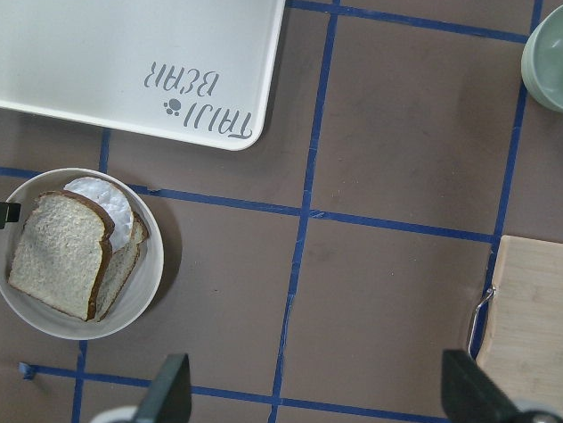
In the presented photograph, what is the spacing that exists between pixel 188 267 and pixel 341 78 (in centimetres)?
28.9

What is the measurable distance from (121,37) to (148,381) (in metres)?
0.413

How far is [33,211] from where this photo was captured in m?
0.455

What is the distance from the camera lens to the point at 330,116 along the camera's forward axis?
0.488 m

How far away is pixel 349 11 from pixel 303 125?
141mm

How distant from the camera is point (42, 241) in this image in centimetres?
46.2

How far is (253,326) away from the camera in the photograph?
1.666ft

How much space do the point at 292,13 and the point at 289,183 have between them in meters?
0.195

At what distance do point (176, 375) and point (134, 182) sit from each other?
1.310 ft

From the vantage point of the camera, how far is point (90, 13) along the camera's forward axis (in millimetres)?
476

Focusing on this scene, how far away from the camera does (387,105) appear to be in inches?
19.21

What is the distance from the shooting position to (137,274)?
49.3 cm

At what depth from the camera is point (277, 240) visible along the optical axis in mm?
500

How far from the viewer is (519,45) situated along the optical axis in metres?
0.484

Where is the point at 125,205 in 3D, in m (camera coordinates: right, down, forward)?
(-0.178, -0.007, 0.473)

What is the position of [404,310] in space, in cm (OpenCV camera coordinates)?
(15.1, 12.1, 50.8)

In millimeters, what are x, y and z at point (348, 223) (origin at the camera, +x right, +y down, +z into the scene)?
(81, 15, 499)

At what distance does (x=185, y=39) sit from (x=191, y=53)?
0.68 inches
